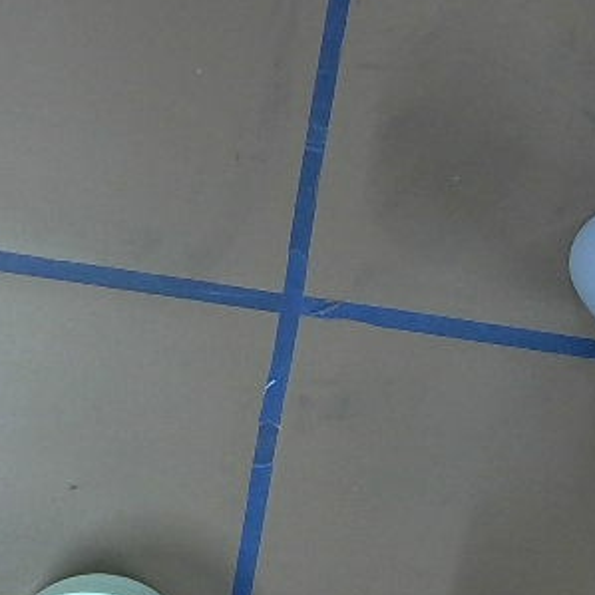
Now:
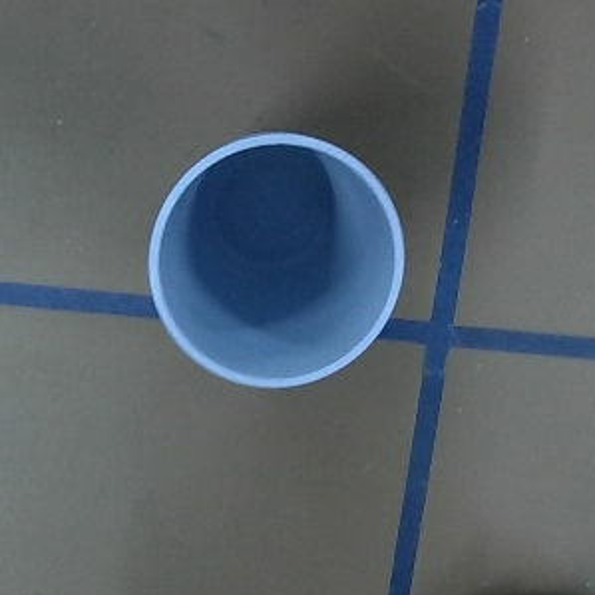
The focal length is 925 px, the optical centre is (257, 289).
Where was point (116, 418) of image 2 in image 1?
[468, 432]
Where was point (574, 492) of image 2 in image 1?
out of view
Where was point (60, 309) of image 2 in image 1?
[435, 334]
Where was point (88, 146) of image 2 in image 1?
[476, 199]
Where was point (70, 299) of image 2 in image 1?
[444, 326]
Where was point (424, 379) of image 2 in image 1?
out of view
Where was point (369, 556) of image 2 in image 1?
out of view
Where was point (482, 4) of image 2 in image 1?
out of view
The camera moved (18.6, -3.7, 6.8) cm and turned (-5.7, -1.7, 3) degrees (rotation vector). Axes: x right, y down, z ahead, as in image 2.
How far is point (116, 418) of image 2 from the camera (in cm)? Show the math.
Match in image 1: (468, 432)
Lens distortion: small
With the camera's turn undone = (468, 432) rotated by (5.7, 1.7, -3) degrees = (500, 328)
Disparity in x = 500 − 116 = 384 px
Pixels from centre = 500 − 257 = 243 px
Depth = (focal length × move right − pixels from centre × move ahead) ÷ disparity = (925 × 18.6 − 243 × 6.8) ÷ 384 = (17205 − 1652.4) ÷ 384 = 15552.6 ÷ 384 = 40.5 cm
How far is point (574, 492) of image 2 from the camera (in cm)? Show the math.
Match in image 1: out of view, so can't triangulate
Depth by eye ≈ 41.3 cm
